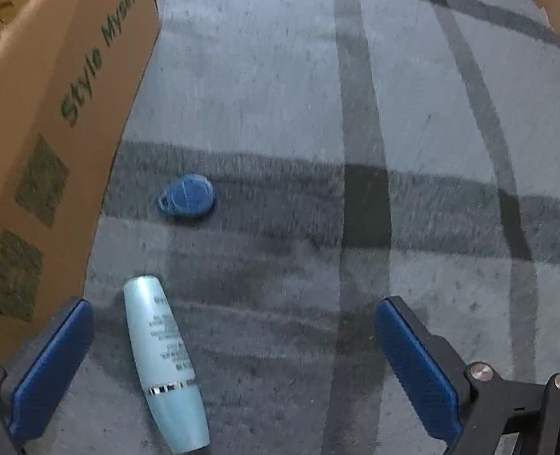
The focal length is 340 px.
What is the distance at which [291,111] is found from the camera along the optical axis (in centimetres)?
21.8

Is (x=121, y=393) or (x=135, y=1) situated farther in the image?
(x=135, y=1)

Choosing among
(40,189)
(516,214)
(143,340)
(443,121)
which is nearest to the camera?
(40,189)

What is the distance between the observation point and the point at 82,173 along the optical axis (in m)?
0.154

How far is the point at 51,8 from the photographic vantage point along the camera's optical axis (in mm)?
101

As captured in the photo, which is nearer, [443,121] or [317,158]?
[317,158]

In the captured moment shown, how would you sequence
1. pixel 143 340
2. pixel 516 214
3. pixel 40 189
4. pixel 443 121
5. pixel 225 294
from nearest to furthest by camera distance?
pixel 40 189 → pixel 143 340 → pixel 225 294 → pixel 516 214 → pixel 443 121

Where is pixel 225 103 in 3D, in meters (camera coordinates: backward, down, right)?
(-0.217, -0.083, -0.036)

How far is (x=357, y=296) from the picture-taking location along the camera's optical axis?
17.6 centimetres

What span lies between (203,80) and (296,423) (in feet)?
0.739

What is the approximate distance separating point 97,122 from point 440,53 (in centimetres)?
28.9

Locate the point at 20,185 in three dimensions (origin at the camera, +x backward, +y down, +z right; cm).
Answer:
(-10.5, -1.5, -10.1)

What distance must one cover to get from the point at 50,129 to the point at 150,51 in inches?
5.72

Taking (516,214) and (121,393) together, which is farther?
(516,214)

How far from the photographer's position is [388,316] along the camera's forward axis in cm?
10.7

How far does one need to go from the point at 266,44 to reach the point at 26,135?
0.654 ft

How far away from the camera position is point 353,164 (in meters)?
0.205

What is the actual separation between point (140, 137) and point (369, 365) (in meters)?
0.192

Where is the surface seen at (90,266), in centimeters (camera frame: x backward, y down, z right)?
(-16.9, 2.4, -10.5)

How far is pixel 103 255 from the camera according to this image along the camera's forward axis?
0.172 metres

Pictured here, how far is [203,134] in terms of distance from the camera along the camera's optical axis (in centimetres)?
20.7

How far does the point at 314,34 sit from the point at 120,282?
0.240 meters

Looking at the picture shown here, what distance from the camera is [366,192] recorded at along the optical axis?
0.199m
